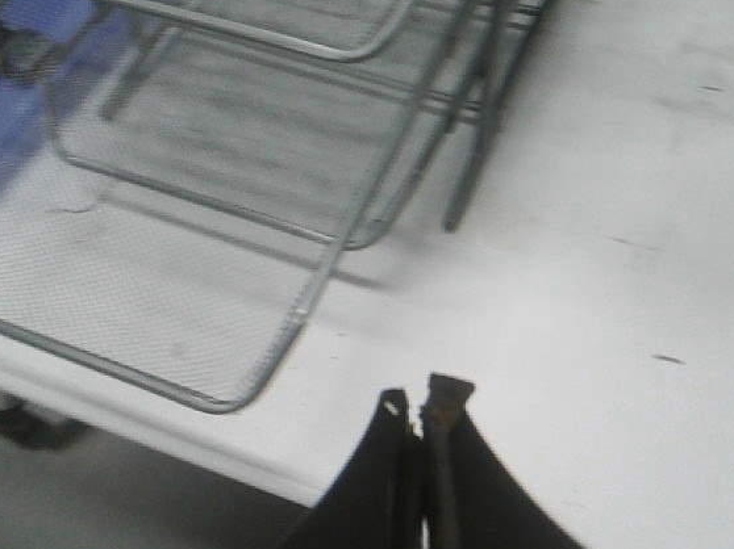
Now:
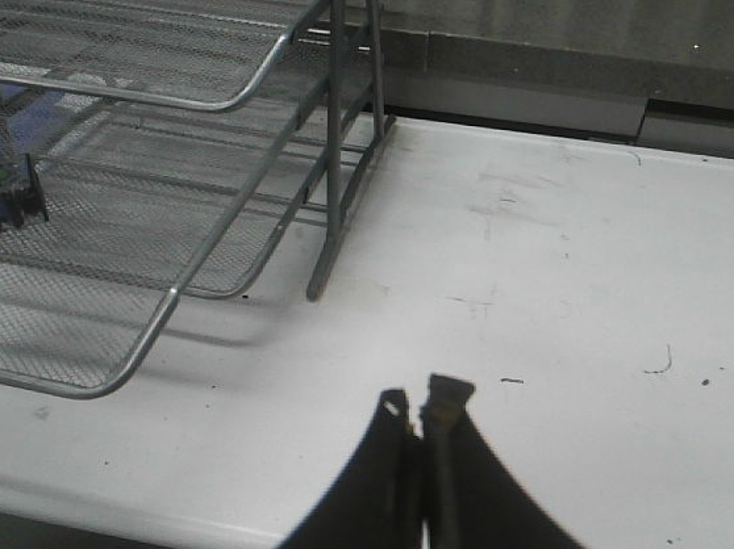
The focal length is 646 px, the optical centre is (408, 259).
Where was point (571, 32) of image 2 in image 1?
out of view
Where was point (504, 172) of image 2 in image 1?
[713, 41]
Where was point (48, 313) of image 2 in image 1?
[185, 225]
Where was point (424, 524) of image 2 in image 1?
on the gripper
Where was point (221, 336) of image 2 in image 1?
[351, 270]
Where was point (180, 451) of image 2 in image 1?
[309, 405]
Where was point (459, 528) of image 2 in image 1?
on the gripper
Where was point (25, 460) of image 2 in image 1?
[171, 396]
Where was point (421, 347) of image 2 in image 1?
[568, 306]
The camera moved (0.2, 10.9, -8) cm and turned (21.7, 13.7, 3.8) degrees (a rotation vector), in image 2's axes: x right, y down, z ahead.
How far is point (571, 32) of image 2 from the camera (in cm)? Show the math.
Match in image 1: out of view, so can't triangulate
Estimated depth ~ 64.5 cm
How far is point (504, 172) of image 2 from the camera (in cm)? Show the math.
Match in image 1: (713, 41)
Lens distortion: small
Without the rotation = (713, 41) rotated by (-21.7, -13.7, -3.8) degrees = (523, 288)
Parallax in y = 288 - 172 = 116 px
Pixels from centre = 288 - 259 = 29 px
Depth = (focal length * move down - pixels from centre * move ahead) / parallax = (646 * 10.9 - 29 * (-8)) / 116 = (7041.4 - (-232)) / 116 = 7273.4 / 116 = 62.7 cm
